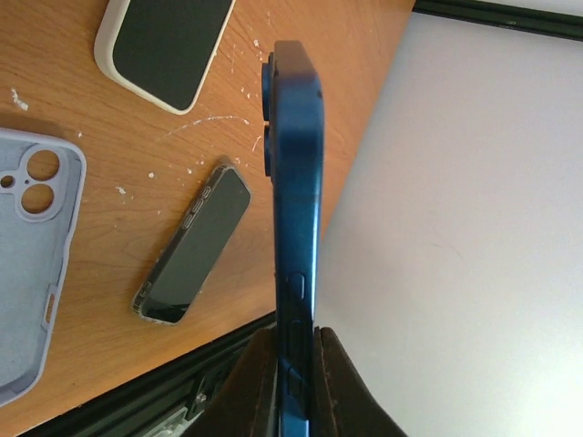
Q1. Compute the depth of the point at (224, 236) in camera coordinates. [m] Answer in a sentence.
A1. Along the camera's viewing axis, the point at (224, 236) is 0.353m out.

Q2. What's the distance between the point at (415, 300) and the point at (164, 422) (m)? Answer in a sentence.
A2. The actual distance between the point at (415, 300) and the point at (164, 422) is close to 0.532m.

Q3. Now determine: the point at (415, 300) or the point at (31, 302), which is farther from the camera? Answer in a sentence.
A3. Between the point at (415, 300) and the point at (31, 302), the object deeper in the scene is the point at (415, 300).

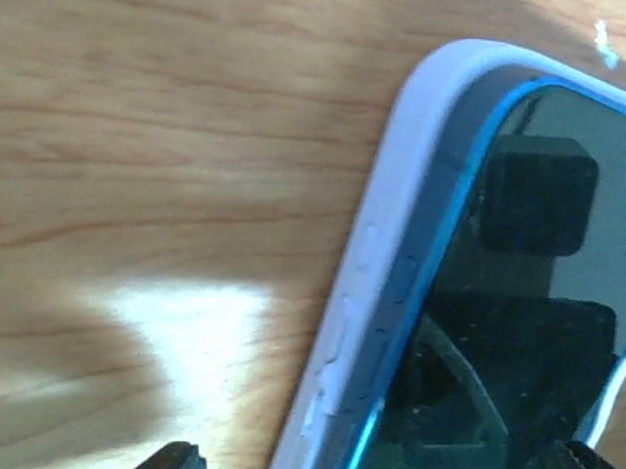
Q4. Compute the depth of the point at (369, 305) in camera coordinates. [m] Answer in a sentence.
A4. Along the camera's viewing axis, the point at (369, 305) is 0.096m out.

Q5. What's the distance between the point at (279, 163) and the point at (426, 111) (m)? Answer in a sentence.
A5. The actual distance between the point at (279, 163) and the point at (426, 111) is close to 0.023m.

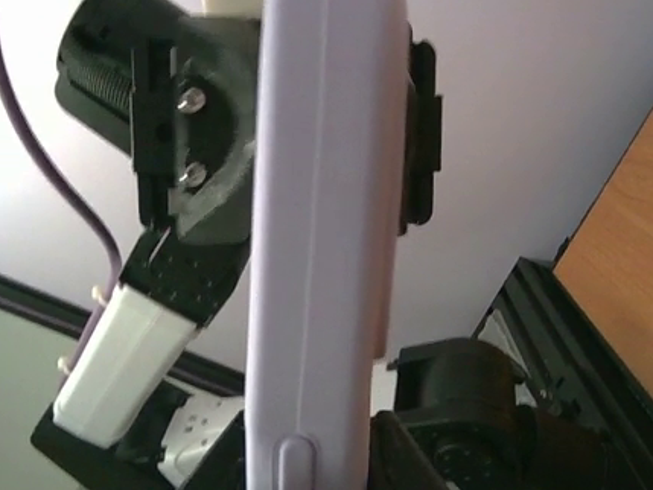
Q6. Compute the depth of the point at (531, 67) in camera coordinates. [m] Answer in a sentence.
A6. Along the camera's viewing axis, the point at (531, 67) is 0.607m out.

Q7. What's the distance between the point at (204, 267) and the point at (538, 283) (m)? Answer in a sentence.
A7. The actual distance between the point at (204, 267) and the point at (538, 283) is close to 0.413m.

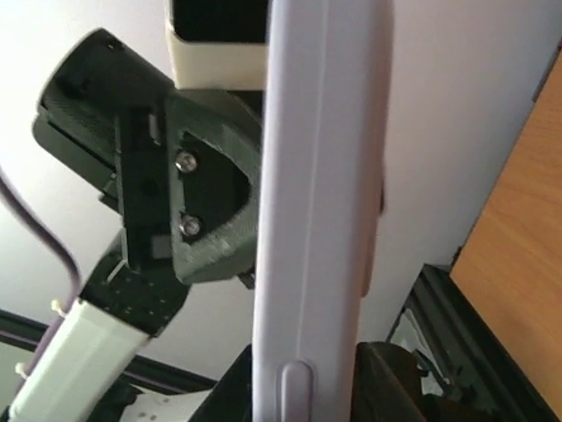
Q8. Compute the depth of the point at (33, 75) in camera coordinates. [m] Answer in a sentence.
A8. Along the camera's viewing axis, the point at (33, 75) is 0.606m out.

Q9. What's the distance between the point at (424, 241) and the point at (309, 289) (m)? Answer in a sentence.
A9. The actual distance between the point at (424, 241) and the point at (309, 289) is close to 0.647m.

